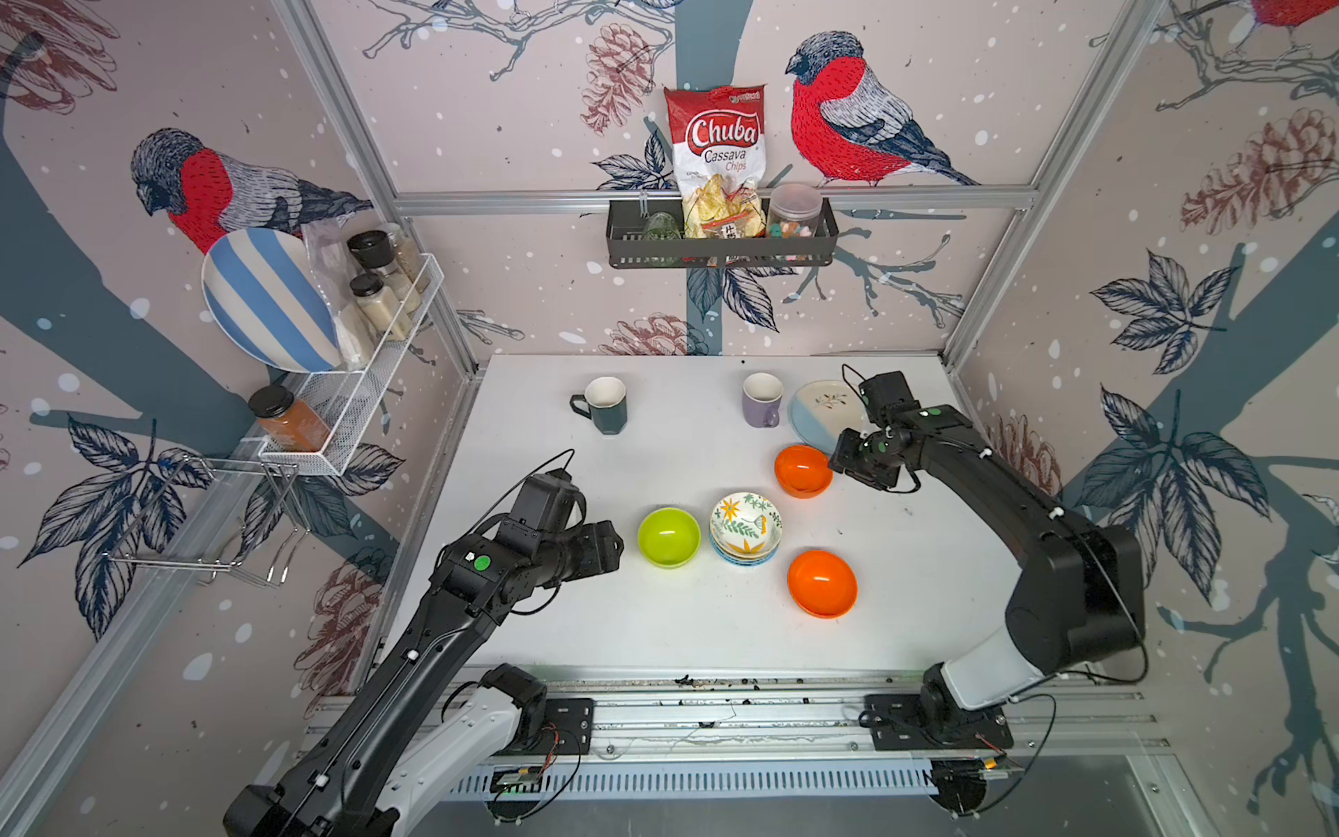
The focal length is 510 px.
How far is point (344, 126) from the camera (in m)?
0.820
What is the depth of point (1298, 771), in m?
0.578
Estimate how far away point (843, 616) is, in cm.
81.1
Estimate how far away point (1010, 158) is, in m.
0.915
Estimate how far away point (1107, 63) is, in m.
0.774
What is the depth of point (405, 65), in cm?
78.5
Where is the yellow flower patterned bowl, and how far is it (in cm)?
(744, 525), 90.3 cm
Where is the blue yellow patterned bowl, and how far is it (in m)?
(740, 561), 0.845 m
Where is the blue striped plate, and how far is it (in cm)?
(263, 287), 67.6 cm
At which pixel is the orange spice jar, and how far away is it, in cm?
(286, 423), 62.1 cm
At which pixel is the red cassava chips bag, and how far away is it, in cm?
(717, 131), 80.3 cm
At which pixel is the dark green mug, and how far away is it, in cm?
(604, 402), 102.2 cm
